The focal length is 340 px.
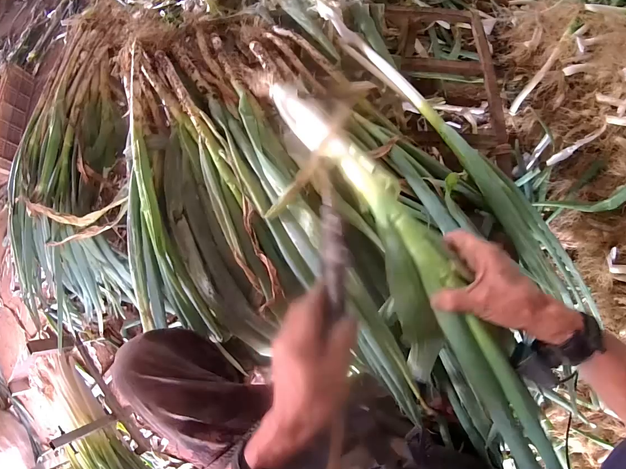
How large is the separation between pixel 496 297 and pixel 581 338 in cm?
10.6

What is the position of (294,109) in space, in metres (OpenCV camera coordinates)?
(-0.030, -0.199, 0.521)

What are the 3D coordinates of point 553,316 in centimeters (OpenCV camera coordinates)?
(23.1, 7.9, 26.4)

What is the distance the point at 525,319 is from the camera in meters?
0.267

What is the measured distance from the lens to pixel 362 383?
51.3 centimetres

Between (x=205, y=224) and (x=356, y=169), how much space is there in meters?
0.315

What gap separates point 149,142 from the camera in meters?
0.626

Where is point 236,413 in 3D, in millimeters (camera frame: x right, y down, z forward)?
(-113, 262, 444)

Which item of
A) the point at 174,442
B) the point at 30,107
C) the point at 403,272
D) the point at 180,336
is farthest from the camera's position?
the point at 30,107

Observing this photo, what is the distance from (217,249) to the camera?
0.594 metres

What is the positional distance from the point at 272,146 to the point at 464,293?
0.397 metres

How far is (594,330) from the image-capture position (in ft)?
0.795

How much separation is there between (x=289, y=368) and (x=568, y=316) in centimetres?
27.4

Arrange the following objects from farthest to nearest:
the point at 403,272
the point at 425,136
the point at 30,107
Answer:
the point at 30,107, the point at 425,136, the point at 403,272

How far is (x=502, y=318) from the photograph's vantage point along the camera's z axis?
281 mm

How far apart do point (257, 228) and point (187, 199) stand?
163mm

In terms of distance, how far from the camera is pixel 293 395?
0.939 ft

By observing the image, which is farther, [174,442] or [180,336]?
[180,336]

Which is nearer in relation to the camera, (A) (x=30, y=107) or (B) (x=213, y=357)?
(B) (x=213, y=357)

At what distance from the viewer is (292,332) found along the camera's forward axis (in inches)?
12.04

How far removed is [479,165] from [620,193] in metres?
0.510

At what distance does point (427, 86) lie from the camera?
0.995 m

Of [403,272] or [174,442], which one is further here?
[174,442]
